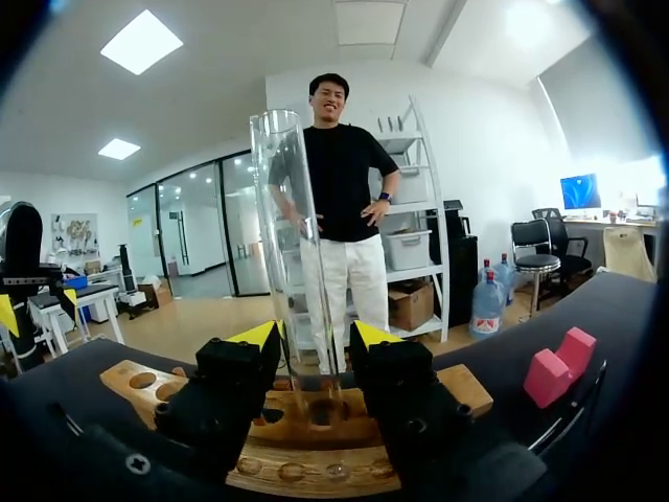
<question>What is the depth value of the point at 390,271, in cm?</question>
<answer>132.3 cm</answer>
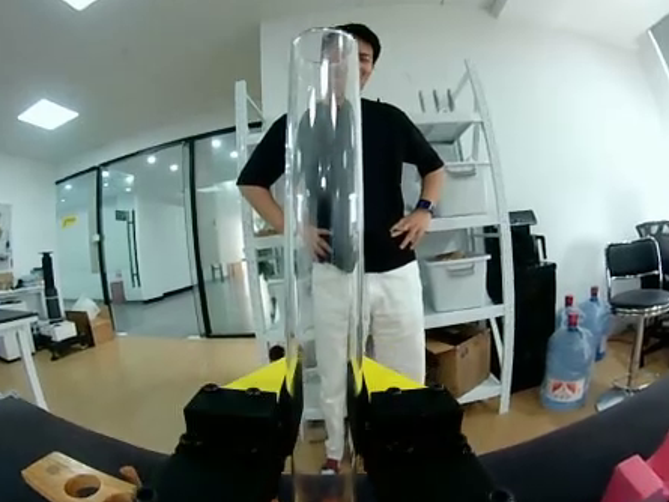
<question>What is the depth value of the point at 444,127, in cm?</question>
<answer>137.4 cm</answer>
